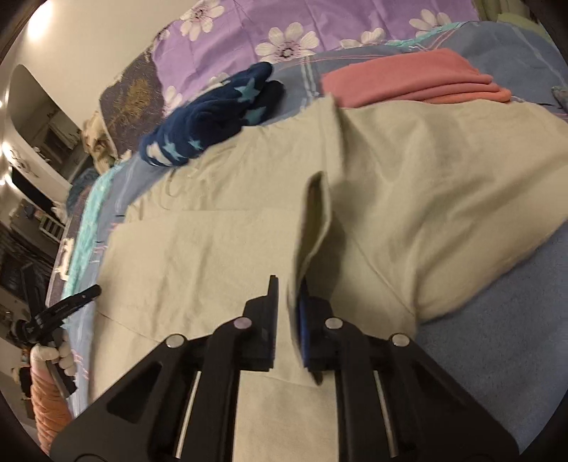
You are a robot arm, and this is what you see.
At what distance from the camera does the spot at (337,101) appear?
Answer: 169 mm.
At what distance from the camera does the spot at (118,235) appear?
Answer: 330 mm.
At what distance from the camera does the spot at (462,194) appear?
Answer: 100 mm.
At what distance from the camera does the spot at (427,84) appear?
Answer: 135 mm.
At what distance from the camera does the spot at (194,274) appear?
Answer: 182 mm.
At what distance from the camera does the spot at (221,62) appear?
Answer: 655 mm.
